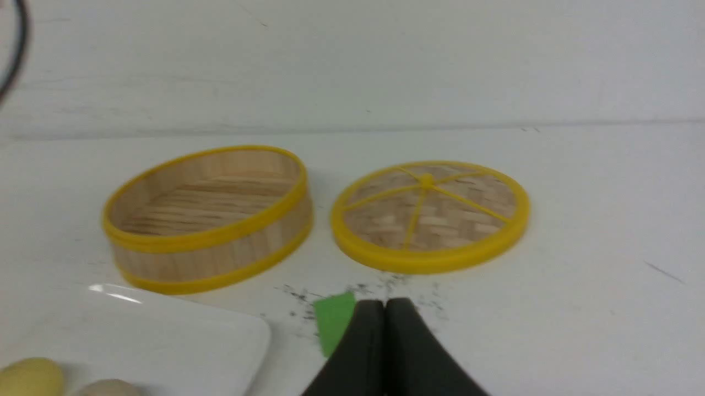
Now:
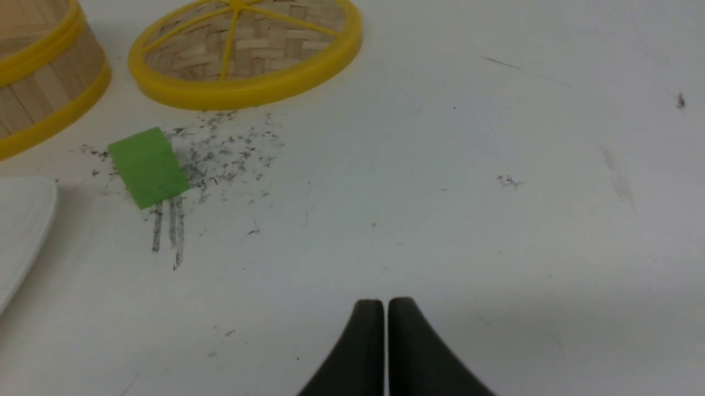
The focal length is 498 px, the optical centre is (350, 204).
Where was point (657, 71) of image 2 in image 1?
out of view
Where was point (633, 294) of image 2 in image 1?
out of view
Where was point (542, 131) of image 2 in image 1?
out of view
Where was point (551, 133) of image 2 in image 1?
out of view
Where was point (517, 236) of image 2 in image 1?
out of view
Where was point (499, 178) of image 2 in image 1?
out of view
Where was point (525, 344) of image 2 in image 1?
out of view
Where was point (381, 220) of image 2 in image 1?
out of view
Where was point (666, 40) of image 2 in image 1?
out of view
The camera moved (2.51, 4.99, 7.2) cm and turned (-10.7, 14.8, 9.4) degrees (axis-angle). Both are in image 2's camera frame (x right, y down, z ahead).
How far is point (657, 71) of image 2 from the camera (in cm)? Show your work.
Match in image 1: out of view, so can't triangulate
Depth by eye ~ 34.1 cm
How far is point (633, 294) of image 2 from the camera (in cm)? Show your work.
Match in image 1: out of view, so can't triangulate
Depth by eye ~ 22.1 cm
